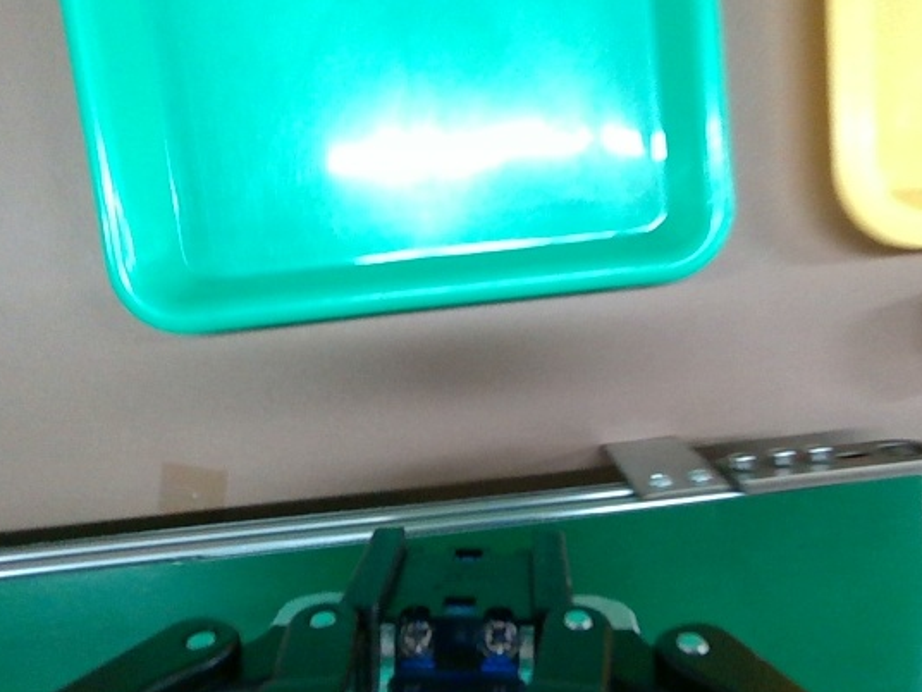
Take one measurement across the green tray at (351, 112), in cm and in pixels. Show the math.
Actual size ≈ 25.3 cm
Edge pixels: (85, 125), (723, 83)
Size in the image = √((723 - 85)² + (125 - 83)²) = 639 px
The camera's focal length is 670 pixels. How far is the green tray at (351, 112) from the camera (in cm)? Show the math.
Distance from the camera = focal length · actual size / size in the image = 670 · 25.3 / 639 = 26.5 cm
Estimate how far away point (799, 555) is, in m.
0.241
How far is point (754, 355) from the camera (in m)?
0.302
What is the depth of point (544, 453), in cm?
30.4
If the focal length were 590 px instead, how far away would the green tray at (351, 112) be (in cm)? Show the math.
Distance from the camera = focal length · actual size / size in the image = 590 · 25.3 / 639 = 23.4 cm
